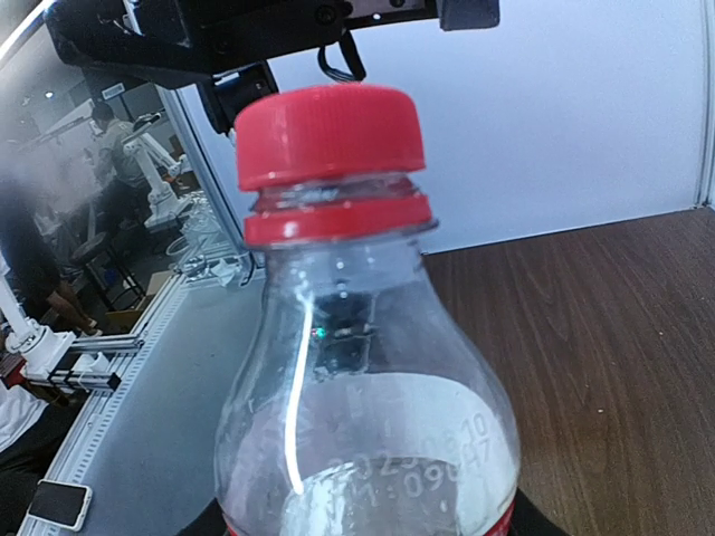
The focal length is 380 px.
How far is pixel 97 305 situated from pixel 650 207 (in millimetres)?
3128

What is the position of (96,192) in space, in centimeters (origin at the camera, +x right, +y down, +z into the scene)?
(-251.0, -68.9, 292.1)

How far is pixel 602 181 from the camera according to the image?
60.9cm

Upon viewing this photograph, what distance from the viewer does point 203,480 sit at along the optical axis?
0.41 meters

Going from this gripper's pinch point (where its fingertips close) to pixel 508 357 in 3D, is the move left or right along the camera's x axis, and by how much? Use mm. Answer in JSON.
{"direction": "right", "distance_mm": 185}

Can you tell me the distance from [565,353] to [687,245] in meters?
0.34

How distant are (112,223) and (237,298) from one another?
325.7 cm

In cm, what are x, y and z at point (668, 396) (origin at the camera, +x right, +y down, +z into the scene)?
(35.3, 15.2, 32.1)

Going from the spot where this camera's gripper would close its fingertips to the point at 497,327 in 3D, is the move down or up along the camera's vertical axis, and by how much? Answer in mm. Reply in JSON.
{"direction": "down", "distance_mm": 32}

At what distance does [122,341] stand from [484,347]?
28.56 inches

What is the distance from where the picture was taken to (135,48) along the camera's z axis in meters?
0.07

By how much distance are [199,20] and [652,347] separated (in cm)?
54.3

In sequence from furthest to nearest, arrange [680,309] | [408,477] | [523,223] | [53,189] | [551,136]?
1. [53,189]
2. [523,223]
3. [551,136]
4. [680,309]
5. [408,477]

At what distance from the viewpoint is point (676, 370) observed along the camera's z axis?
340 mm

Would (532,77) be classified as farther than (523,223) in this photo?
No

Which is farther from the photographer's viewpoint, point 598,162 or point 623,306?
point 598,162

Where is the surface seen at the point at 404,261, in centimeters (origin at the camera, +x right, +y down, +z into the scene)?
(0.7, -0.1, 6.0)

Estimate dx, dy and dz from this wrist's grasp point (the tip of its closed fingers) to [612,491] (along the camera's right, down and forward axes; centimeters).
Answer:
(24.5, 16.9, 17.9)

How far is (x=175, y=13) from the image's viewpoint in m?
0.10

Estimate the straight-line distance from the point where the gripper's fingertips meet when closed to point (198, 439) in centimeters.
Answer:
48.8

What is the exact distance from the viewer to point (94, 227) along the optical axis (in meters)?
2.95

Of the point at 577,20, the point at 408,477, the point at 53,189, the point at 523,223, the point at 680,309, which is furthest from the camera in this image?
the point at 53,189

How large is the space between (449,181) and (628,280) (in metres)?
0.35

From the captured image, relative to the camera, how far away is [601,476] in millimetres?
289

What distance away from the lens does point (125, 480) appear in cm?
42.5

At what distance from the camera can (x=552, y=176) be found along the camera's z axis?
2.036 ft

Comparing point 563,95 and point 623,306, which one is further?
point 563,95
